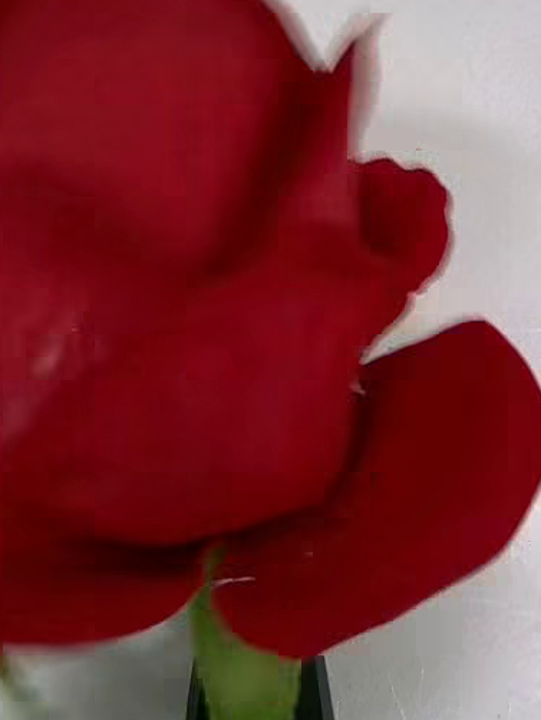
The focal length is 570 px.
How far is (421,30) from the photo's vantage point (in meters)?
0.126

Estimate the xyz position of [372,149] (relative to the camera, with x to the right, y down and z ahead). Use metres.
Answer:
(0.021, -0.043, 0.119)

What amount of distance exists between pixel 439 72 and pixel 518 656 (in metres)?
0.119

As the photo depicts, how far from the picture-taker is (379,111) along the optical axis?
0.399 feet

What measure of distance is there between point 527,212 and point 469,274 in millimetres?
20

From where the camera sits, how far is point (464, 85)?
0.407 feet

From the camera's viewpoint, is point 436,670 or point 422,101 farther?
point 422,101

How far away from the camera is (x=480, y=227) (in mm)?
118

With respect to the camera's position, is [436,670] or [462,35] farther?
[462,35]

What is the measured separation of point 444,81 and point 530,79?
0.062 ft

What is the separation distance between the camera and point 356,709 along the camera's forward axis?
10.0 cm

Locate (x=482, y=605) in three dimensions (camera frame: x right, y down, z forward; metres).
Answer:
(0.040, 0.046, 0.105)

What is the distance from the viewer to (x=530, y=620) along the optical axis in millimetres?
105

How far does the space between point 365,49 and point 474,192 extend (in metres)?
0.039

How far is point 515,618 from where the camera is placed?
0.105m

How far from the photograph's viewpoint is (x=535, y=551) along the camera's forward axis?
0.353 ft

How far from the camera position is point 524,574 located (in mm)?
107

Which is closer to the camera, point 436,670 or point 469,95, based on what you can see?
point 436,670

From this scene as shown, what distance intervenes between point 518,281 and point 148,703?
10.8 cm

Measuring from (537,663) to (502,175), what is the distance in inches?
3.81

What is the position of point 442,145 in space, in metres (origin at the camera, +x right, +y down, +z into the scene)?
(0.036, -0.045, 0.121)
